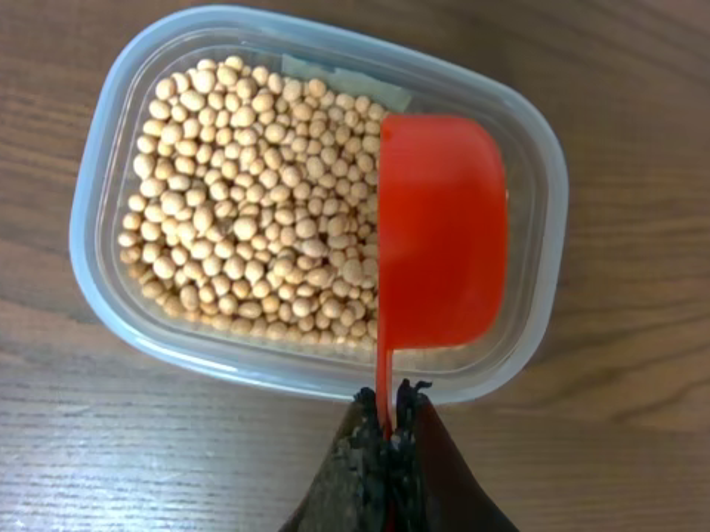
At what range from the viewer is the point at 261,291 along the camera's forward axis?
16.3 cm

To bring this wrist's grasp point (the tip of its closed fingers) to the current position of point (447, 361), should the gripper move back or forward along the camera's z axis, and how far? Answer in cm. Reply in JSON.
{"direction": "forward", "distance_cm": 7.5}

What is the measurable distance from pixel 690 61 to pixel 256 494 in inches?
13.31

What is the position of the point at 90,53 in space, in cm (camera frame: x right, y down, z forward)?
(-11.6, -9.3, 21.4)

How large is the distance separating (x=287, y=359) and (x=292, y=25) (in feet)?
0.356

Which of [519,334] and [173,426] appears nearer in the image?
[519,334]

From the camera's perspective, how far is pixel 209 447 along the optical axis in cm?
22.0

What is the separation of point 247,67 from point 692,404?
296 mm

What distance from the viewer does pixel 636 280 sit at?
0.866 ft

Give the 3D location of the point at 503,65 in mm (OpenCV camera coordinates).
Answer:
(79, -107, 250)

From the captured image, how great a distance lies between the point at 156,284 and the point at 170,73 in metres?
0.068

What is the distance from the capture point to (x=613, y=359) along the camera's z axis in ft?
0.854

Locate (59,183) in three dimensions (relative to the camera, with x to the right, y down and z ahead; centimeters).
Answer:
(-12.7, -3.5, 21.1)

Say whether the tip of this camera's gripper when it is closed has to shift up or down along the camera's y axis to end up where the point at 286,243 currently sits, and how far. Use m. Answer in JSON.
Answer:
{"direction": "up", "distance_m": 0.042}

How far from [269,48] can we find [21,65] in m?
0.125

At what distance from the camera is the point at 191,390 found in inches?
8.62

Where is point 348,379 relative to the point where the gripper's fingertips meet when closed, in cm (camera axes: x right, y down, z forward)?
(-0.6, 0.3, 6.5)

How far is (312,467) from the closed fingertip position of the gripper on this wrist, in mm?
148

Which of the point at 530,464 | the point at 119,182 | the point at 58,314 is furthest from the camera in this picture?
the point at 530,464

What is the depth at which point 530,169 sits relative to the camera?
17.8 cm

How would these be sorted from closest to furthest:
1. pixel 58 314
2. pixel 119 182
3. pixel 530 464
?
1. pixel 119 182
2. pixel 58 314
3. pixel 530 464

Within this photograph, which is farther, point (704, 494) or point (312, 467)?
point (704, 494)

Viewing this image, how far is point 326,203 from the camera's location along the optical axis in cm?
17.2

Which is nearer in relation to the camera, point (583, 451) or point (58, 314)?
point (58, 314)

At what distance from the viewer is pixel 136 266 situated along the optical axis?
0.154 meters

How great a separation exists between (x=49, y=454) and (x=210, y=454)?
0.216 feet

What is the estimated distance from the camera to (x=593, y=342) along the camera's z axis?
0.258 meters
